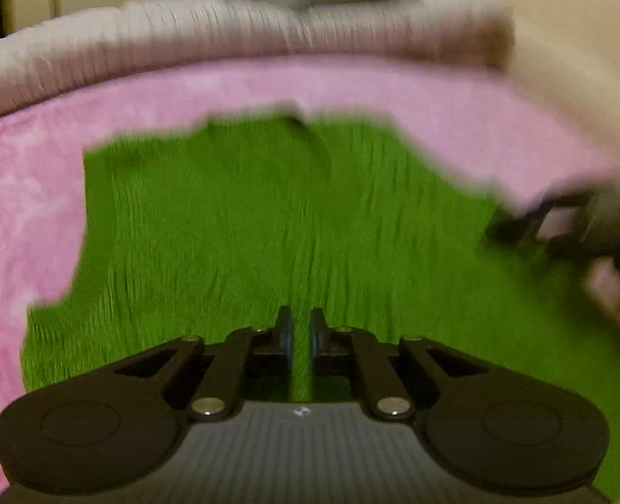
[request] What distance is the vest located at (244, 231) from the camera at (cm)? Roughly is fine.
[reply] 20
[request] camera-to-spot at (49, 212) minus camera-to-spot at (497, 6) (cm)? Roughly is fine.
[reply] -46
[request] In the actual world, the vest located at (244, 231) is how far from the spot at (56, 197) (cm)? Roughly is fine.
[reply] 18
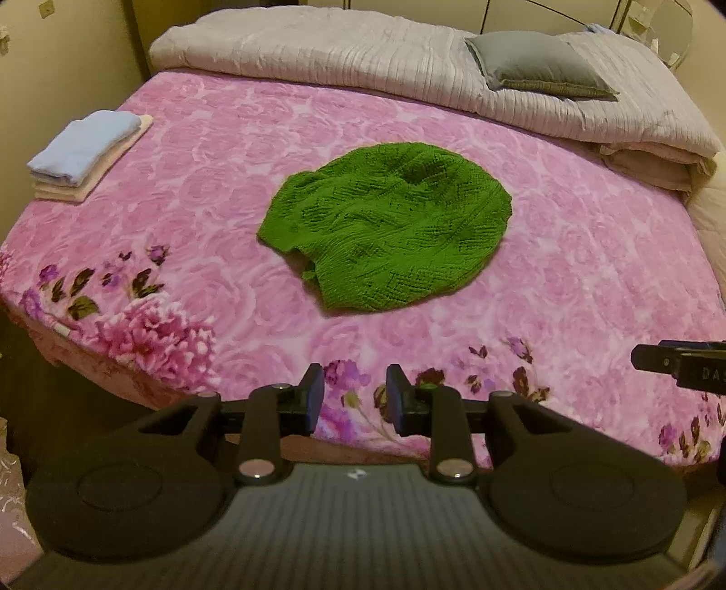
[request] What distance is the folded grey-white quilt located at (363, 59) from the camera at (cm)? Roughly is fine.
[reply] 77
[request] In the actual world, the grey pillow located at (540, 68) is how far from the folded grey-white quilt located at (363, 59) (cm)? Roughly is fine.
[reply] 51
